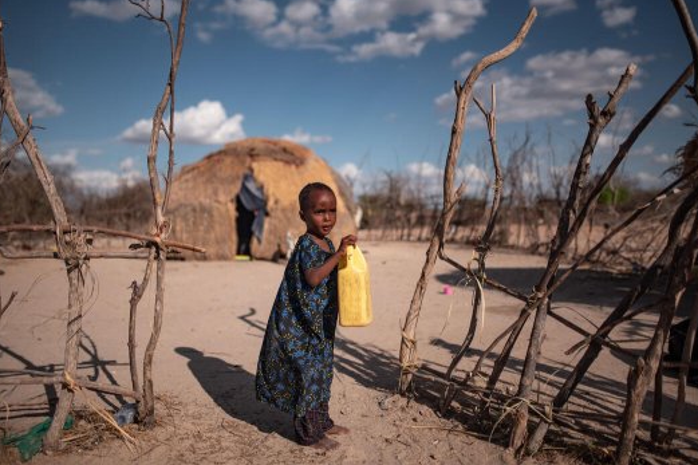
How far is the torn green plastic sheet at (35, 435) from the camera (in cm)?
229.6
